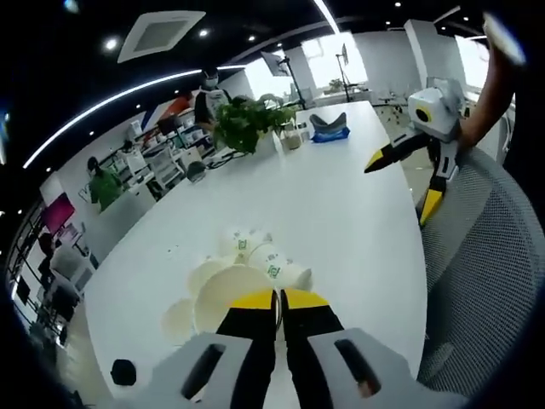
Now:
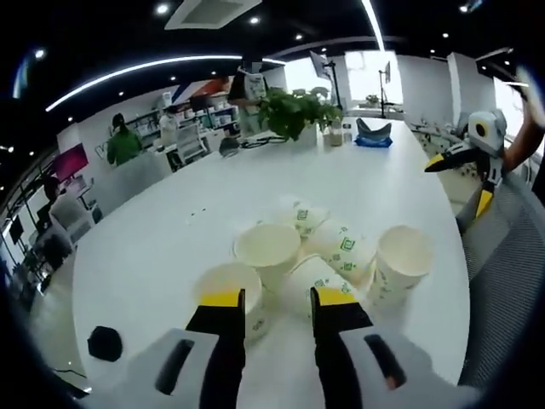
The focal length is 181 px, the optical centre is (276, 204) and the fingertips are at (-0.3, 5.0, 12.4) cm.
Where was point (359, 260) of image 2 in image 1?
[285, 284]
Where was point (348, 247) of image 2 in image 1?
[274, 274]
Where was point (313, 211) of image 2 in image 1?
[251, 239]
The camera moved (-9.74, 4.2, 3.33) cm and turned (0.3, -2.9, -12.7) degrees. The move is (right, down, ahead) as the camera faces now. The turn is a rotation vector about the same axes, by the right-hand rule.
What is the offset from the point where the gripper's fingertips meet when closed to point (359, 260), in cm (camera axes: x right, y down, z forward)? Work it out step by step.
Same point in image 1: (285, 284)
Lens distortion: too large to triangulate
Depth by eye ≈ 19.1 cm
Right of the camera ≈ 9.8 cm
Down from the camera ≈ 6.7 cm
Offset = (right, down, depth) − fingertips = (9.8, 6.7, 19.1) − (-0.3, 5.0, 12.4) = (10.1, 1.7, 6.7) cm
If I closed now, would that point be between the fingertips? no
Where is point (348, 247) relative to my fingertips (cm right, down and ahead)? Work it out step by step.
Same point in image 1: (274, 274)
Lens distortion: too large to triangulate
Depth by eye ≈ 20.2 cm
Right of the camera ≈ 8.7 cm
Down from the camera ≈ 5.2 cm
Offset = (right, down, depth) − fingertips = (8.7, 5.2, 20.2) − (-0.3, 5.0, 12.4) = (9.0, 0.2, 7.8) cm
If I closed now, would that point be between the fingertips? no
